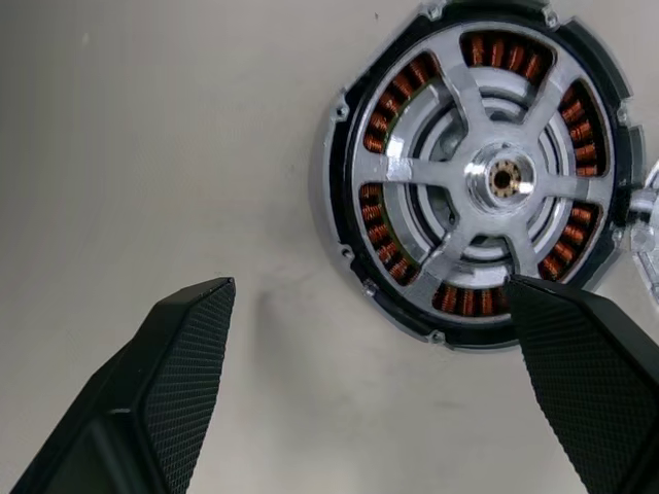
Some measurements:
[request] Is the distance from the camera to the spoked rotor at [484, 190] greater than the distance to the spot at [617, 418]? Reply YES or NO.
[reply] YES
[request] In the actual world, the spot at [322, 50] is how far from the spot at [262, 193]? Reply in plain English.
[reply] The 3D distance between the spot at [322, 50] and the spot at [262, 193] comes to 1.8 inches.
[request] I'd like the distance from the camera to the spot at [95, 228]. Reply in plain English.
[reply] The z-distance from the camera to the spot at [95, 228] is 4.4 inches.
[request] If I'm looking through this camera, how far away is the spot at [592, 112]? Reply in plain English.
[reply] The distance from the camera to the spot at [592, 112] comes out to 4.5 inches.
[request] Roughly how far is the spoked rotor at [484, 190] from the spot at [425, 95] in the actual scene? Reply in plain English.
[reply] The spoked rotor at [484, 190] and the spot at [425, 95] are 1.2 inches apart.
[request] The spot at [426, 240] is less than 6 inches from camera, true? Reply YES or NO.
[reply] YES
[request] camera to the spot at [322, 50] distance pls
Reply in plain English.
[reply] Seen from the camera, the spot at [322, 50] lies at a depth of 4.7 inches.
